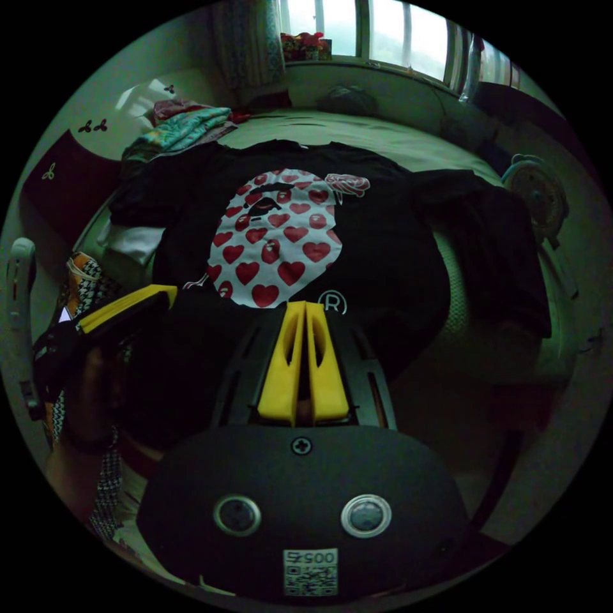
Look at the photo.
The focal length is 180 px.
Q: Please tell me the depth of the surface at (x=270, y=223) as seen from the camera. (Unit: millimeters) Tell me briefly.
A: In camera coordinates, the surface at (x=270, y=223) has a depth of 304 mm.
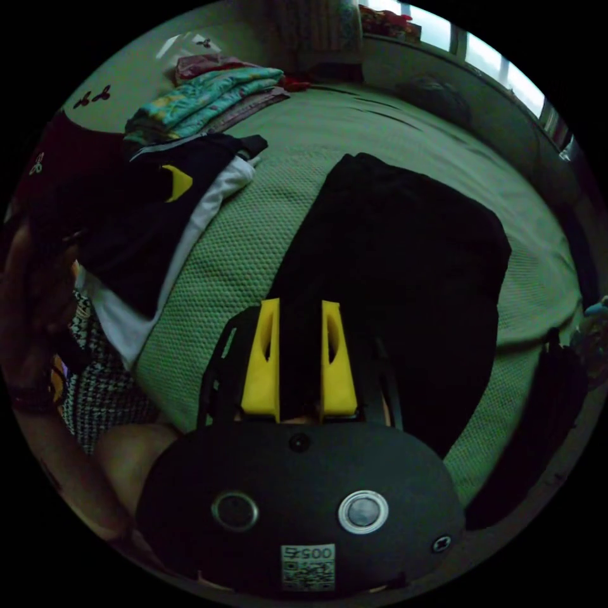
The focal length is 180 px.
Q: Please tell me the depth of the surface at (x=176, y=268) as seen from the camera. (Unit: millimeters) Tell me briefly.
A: In camera coordinates, the surface at (x=176, y=268) has a depth of 211 mm.
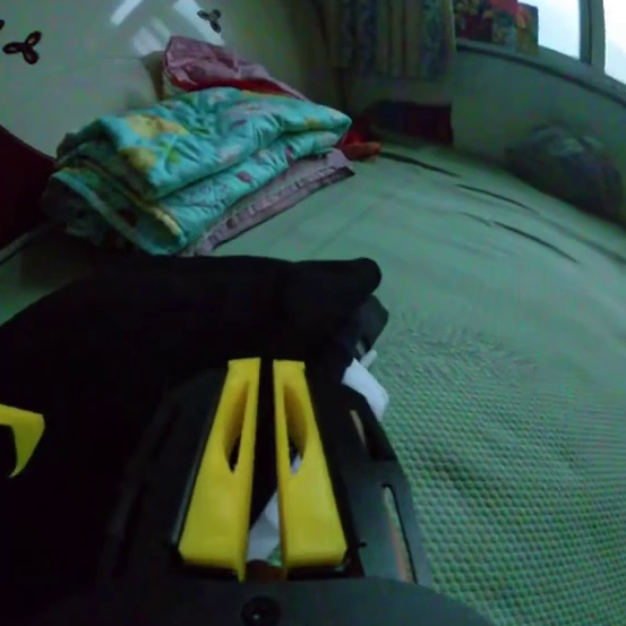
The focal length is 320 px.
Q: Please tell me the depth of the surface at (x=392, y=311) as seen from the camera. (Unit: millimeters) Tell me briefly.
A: In camera coordinates, the surface at (x=392, y=311) has a depth of 363 mm.
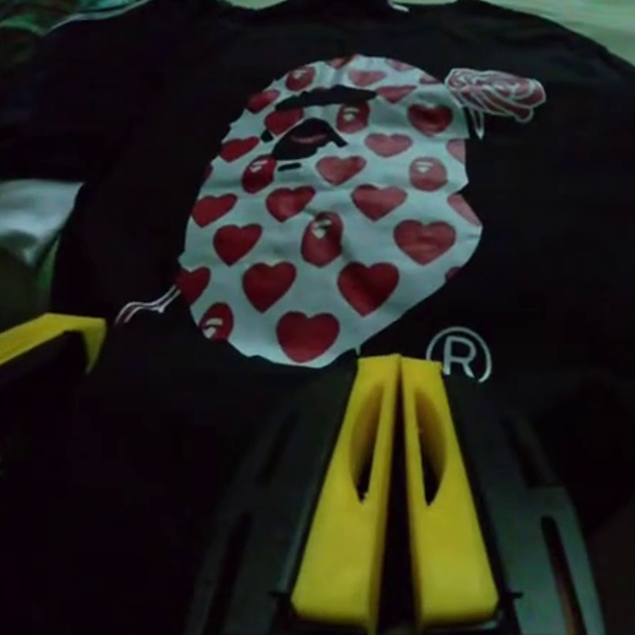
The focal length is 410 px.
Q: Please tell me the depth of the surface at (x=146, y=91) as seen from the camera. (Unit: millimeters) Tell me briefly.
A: In camera coordinates, the surface at (x=146, y=91) has a depth of 457 mm.
